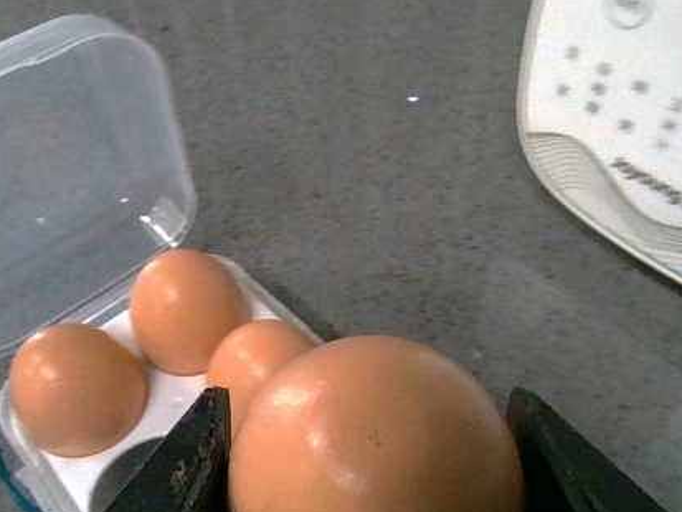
1. I'd like the distance from the camera to the surface at (x=271, y=486). Measure in inches.
3.1 inches
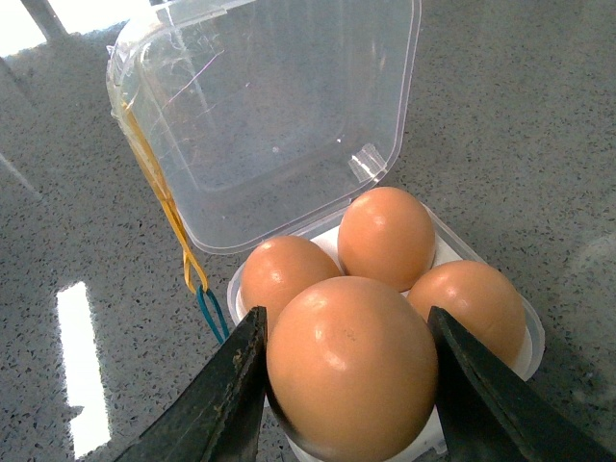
2. I'd like the distance from the camera to the surface at (x=295, y=315). Measure in inches.
3.4 inches
